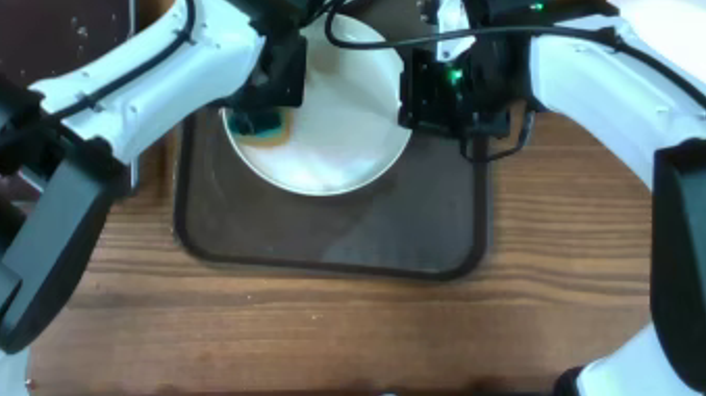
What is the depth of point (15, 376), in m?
0.633
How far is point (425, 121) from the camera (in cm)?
81.6
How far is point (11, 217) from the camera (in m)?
0.507
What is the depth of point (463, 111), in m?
0.801
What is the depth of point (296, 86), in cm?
81.6
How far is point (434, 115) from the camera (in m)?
0.815
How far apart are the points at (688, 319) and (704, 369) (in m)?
0.024
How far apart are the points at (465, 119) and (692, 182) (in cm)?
35.6
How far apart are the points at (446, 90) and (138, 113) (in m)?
0.370
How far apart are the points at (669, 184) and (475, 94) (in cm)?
31.3
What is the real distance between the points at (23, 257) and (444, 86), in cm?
44.6
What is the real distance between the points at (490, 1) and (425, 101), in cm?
12.3
